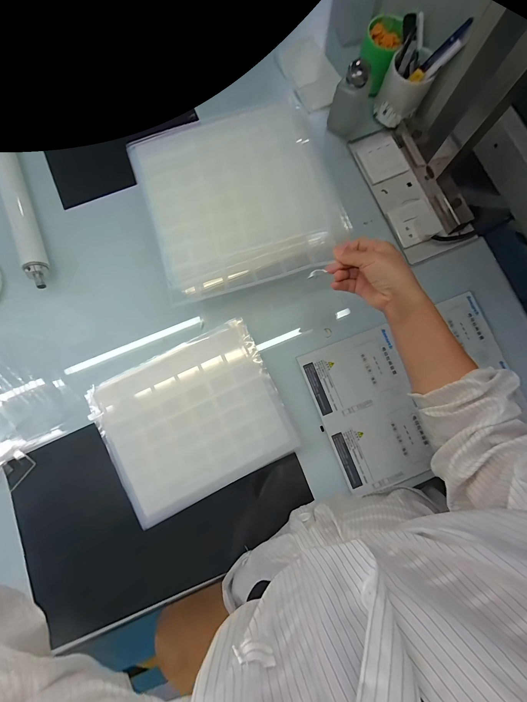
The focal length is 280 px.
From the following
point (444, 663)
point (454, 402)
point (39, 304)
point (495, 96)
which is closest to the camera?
point (444, 663)

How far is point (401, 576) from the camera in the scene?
202 mm

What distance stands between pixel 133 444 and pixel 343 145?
71.9cm

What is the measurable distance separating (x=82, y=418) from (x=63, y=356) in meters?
0.12

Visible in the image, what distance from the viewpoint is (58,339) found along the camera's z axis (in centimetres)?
53.2

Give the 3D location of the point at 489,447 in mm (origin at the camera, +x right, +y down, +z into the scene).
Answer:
(238, 102, 297)

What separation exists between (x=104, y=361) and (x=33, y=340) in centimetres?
13.8

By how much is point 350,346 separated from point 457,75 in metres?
0.53

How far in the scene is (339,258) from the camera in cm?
39.3

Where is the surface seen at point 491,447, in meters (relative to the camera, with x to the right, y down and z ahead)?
(0.240, 0.101, 0.298)

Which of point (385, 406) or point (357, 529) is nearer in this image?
point (357, 529)

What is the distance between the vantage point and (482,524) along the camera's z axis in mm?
225

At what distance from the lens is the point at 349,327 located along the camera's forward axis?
0.69m

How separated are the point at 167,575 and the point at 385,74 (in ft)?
3.50

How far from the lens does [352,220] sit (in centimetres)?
61.2

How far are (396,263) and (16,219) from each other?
26.26 inches

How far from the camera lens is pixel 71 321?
1.753 feet

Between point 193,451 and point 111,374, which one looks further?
point 111,374

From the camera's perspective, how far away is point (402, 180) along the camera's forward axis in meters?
0.62

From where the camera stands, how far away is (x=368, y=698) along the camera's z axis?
12.5 cm

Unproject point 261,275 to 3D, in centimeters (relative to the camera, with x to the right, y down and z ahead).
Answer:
(-0.2, -10.9, 40.6)

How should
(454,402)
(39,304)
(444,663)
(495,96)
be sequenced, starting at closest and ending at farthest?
(444,663) < (454,402) < (495,96) < (39,304)
